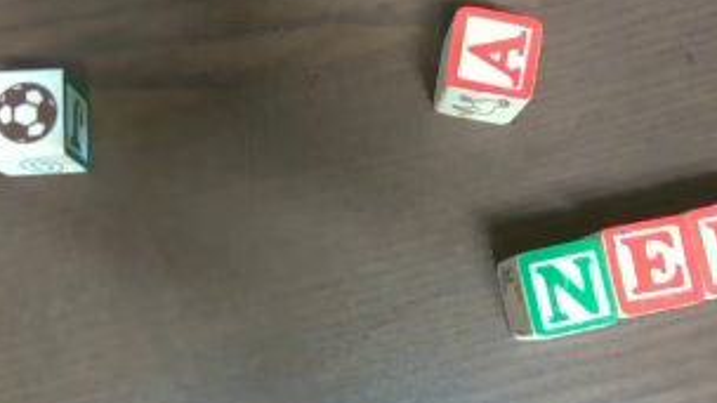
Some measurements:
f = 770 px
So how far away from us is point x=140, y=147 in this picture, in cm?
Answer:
about 28.6 centimetres
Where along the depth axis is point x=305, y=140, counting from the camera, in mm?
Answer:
about 290 millimetres
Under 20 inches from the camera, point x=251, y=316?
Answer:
yes
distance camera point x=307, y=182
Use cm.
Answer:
about 28.7 centimetres
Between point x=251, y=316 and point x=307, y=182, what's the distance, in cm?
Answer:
about 5.4 centimetres
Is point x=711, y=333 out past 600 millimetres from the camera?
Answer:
no
